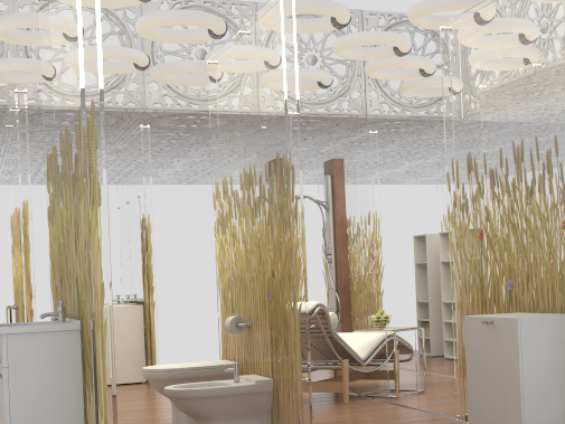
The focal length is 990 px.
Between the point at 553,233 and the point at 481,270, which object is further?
the point at 481,270

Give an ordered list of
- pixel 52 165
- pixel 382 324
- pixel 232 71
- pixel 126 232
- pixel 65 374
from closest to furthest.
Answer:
pixel 65 374
pixel 52 165
pixel 232 71
pixel 382 324
pixel 126 232

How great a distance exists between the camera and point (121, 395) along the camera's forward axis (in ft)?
30.1

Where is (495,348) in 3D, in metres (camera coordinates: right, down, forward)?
(1.12, 0.72, 5.15)

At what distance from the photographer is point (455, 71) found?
6.34 m

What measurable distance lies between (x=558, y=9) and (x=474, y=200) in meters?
1.37

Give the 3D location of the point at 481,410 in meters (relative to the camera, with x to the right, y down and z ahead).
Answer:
(1.08, 1.08, 5.29)

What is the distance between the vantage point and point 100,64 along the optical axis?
4.03 meters

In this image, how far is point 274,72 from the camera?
5.82 meters

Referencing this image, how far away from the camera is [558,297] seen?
5204 millimetres

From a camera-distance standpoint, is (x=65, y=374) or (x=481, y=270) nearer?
(x=65, y=374)

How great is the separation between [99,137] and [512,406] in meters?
2.47

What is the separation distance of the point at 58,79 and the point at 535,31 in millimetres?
2528

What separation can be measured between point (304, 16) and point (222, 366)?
5.58 m

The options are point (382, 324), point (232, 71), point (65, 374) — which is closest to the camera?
point (65, 374)

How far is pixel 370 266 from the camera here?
1103 cm

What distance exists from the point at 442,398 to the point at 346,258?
13.8ft

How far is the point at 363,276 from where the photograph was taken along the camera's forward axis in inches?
443

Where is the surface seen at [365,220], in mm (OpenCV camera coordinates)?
(934, 101, 11172)

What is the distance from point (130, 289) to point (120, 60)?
8.65 feet

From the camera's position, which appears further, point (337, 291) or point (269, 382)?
point (337, 291)

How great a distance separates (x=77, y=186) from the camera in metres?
4.19

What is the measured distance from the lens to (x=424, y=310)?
1201 cm
